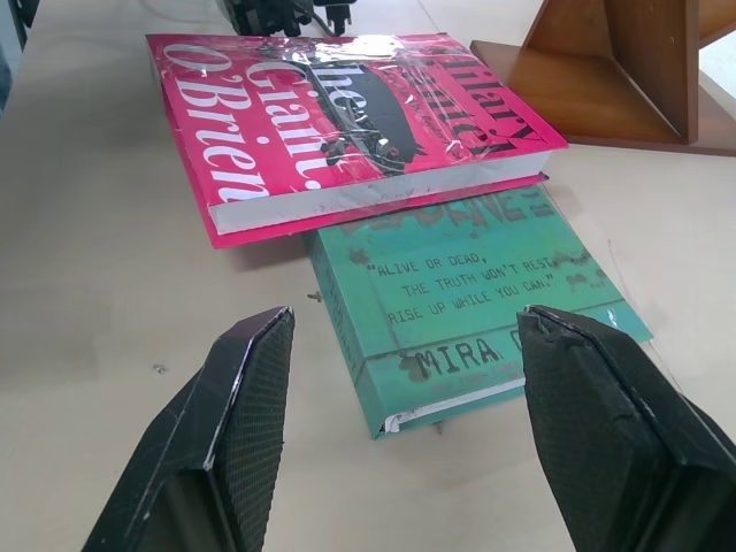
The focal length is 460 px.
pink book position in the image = column 345, row 109
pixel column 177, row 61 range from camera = 0.274 m
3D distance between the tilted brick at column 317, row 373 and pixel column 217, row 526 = not in this picture
